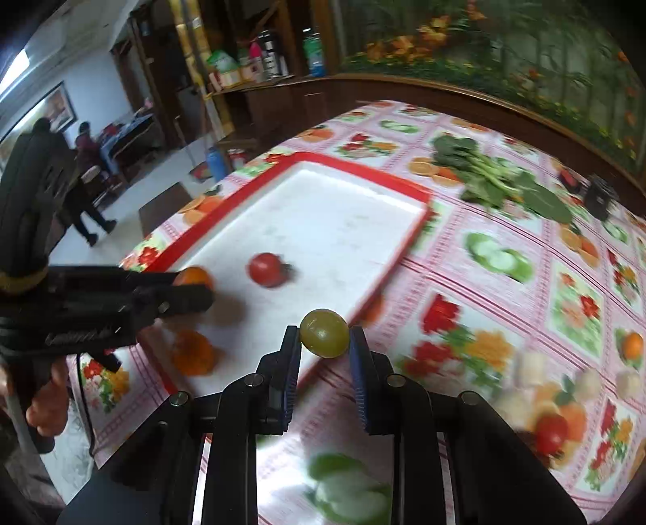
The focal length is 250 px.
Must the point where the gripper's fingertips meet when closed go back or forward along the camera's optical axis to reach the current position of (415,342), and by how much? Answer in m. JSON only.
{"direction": "forward", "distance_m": 0.045}

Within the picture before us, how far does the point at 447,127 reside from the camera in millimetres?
397

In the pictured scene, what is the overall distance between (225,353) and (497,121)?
1247 mm

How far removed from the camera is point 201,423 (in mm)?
62

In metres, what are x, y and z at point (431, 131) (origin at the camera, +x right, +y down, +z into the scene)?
(0.215, -0.269, 0.394)

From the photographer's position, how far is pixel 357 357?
94 mm

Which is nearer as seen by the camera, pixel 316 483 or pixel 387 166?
pixel 316 483

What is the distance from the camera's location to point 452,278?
202 millimetres

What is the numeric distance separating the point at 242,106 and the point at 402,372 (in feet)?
6.905

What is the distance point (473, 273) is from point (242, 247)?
23.6 centimetres

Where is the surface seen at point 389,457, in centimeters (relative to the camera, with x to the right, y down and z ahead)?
(4.6, 12.5, 12.6)

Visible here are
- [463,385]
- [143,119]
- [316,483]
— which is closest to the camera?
[316,483]

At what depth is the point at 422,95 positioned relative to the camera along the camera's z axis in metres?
0.886

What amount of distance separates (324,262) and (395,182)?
0.405 ft

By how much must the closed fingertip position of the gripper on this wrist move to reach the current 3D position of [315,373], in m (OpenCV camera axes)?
(-0.005, 0.040, 0.042)

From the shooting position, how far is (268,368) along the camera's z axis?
8.7cm

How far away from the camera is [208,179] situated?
1902 mm

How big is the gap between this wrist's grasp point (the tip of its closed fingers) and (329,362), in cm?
5.7

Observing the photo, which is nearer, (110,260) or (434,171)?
(434,171)

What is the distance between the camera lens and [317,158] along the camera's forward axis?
313 millimetres

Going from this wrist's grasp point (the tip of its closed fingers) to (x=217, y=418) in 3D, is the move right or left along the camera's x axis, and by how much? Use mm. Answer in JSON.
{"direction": "left", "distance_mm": 31}

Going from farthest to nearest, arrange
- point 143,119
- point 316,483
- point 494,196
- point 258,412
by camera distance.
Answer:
point 143,119, point 494,196, point 316,483, point 258,412

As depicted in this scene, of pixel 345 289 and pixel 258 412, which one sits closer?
pixel 258 412

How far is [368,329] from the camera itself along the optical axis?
0.188 meters

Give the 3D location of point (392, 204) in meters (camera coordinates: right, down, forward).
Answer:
(0.082, -0.074, 0.271)

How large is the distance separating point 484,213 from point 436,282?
0.428 ft

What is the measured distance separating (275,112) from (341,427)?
5.238 feet
